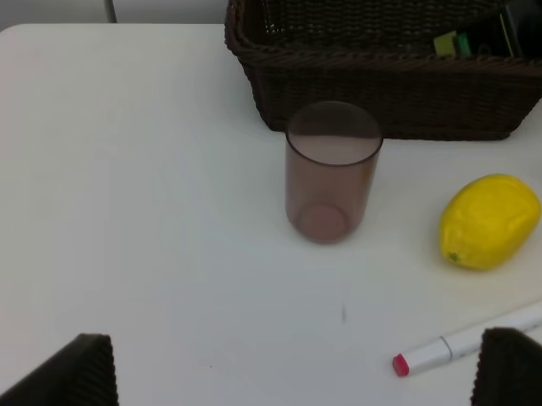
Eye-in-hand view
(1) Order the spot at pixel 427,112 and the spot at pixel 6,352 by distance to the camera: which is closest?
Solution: the spot at pixel 6,352
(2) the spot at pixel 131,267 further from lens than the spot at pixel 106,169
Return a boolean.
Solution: false
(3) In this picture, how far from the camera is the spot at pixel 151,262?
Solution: about 17.4 inches
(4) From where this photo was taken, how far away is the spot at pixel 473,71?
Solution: about 17.5 inches
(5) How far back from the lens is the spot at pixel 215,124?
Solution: about 21.5 inches
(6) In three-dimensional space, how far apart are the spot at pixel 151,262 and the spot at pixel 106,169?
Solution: about 4.3 inches
